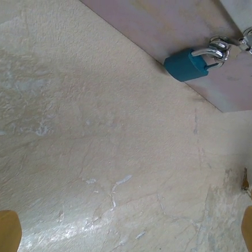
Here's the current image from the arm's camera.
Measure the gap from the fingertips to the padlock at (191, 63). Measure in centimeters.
11.3
